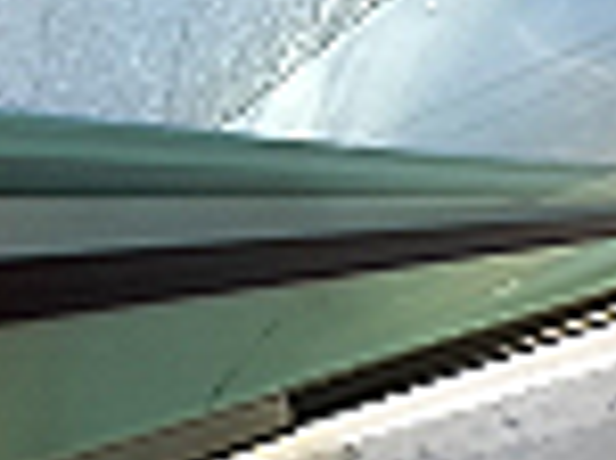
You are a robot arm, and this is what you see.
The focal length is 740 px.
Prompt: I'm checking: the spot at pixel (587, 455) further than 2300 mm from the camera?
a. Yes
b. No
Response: b. No

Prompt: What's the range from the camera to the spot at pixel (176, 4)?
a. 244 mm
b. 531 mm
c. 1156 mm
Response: c. 1156 mm

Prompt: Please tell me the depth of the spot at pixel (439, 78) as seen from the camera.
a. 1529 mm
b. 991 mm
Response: b. 991 mm

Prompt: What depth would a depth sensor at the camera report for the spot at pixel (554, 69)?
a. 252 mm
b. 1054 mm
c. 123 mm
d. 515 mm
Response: b. 1054 mm

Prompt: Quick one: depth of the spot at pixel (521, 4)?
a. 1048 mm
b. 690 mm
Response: a. 1048 mm

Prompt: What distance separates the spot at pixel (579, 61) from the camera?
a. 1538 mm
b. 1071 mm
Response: b. 1071 mm

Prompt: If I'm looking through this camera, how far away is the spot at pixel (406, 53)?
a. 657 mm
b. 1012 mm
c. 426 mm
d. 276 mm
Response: b. 1012 mm

